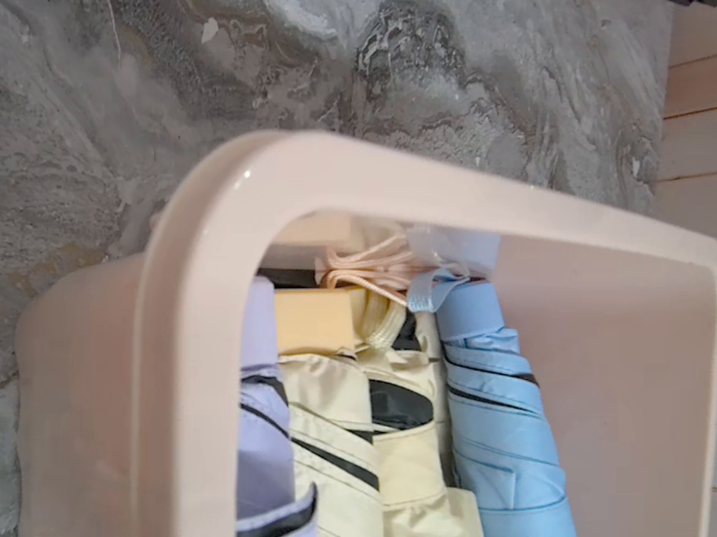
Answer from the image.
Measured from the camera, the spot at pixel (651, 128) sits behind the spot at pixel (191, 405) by 64 cm.
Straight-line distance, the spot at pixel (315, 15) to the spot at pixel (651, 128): 51 cm.
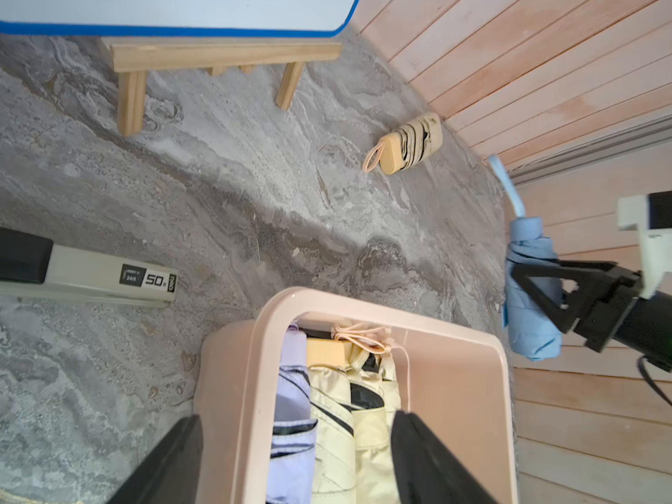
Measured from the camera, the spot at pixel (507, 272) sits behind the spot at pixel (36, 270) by 24 cm.
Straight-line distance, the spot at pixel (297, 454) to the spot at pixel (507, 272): 32 cm.
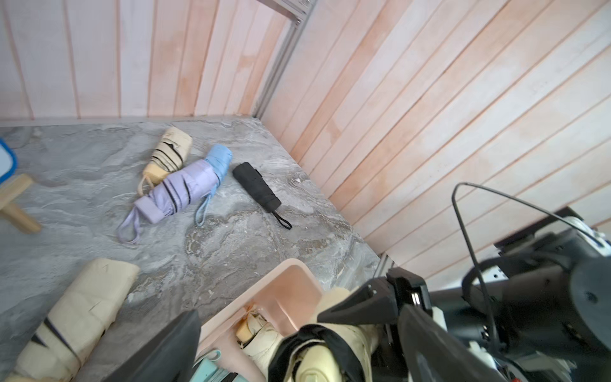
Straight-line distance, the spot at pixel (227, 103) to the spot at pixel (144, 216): 48 cm.
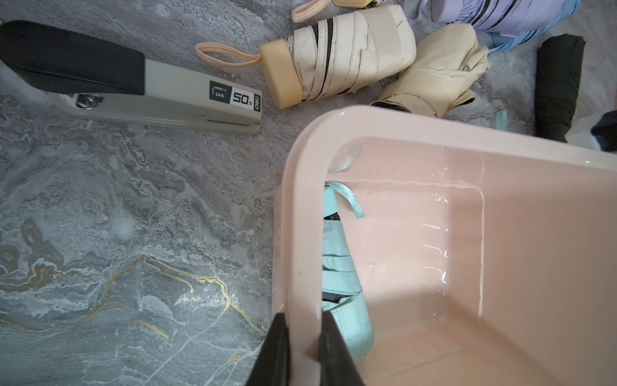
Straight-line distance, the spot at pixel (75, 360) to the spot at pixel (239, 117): 22 cm.
